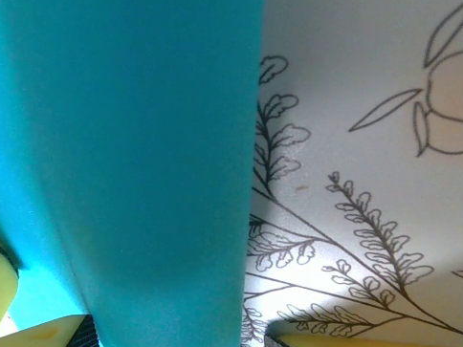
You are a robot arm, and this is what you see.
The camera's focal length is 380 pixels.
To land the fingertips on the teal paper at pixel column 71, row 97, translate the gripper 2 centimetres to the left, 6 centimetres up and 1 centimetre back.
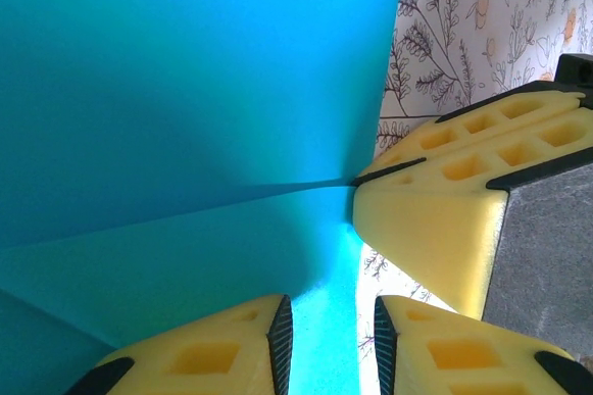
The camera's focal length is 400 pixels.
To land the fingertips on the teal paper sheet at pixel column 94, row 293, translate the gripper 4 centimetres to the left, 2 centimetres up and 2 centimetres back.
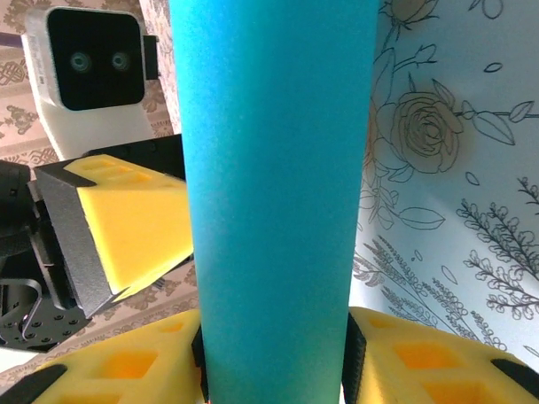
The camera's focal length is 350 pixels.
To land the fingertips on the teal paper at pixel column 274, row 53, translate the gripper 0 centimetres to the left, 7 centimetres up and 2 centimetres back.
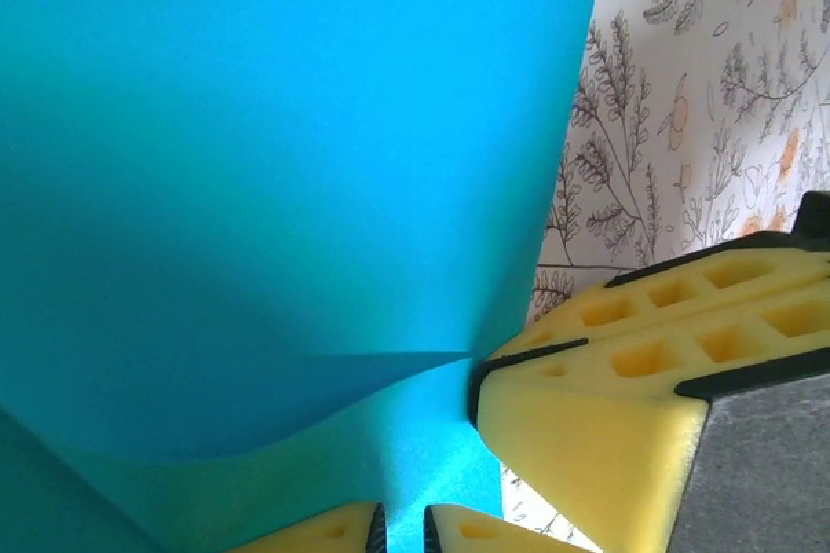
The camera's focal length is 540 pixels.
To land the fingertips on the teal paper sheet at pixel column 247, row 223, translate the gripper 2 centimetres to the left, 6 centimetres up and 1 centimetre back.
